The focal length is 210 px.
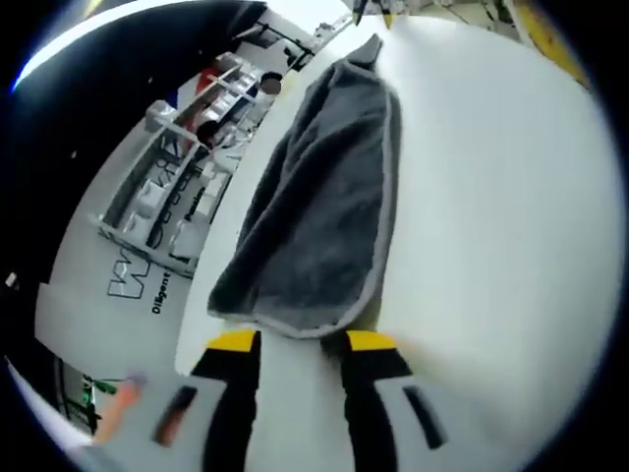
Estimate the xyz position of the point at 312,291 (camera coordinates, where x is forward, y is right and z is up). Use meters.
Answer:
(0.163, 0.001, -0.044)

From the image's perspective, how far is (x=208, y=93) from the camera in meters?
2.950

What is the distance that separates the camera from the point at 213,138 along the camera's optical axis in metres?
1.729

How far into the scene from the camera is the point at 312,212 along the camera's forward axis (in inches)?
8.70

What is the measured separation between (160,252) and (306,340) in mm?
2743

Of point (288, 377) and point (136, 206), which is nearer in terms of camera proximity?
point (288, 377)

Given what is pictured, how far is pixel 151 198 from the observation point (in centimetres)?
165.5

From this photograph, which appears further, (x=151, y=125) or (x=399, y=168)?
(x=151, y=125)

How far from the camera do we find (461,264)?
9.5 cm

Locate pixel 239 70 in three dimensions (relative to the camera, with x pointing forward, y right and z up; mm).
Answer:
(3697, -1785, 4164)

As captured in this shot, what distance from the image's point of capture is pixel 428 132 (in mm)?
146

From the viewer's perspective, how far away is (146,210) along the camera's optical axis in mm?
1701

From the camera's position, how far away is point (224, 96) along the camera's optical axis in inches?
118.84

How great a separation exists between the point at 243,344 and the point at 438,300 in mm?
109

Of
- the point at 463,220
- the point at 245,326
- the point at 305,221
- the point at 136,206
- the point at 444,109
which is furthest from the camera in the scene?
the point at 136,206

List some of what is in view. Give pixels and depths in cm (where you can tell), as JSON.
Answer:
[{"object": "white table", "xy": [491, 197]}, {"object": "grey towel", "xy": [319, 211], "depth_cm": 20.8}]

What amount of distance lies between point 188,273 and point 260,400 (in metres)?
2.653

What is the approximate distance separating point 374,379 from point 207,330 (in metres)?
0.474
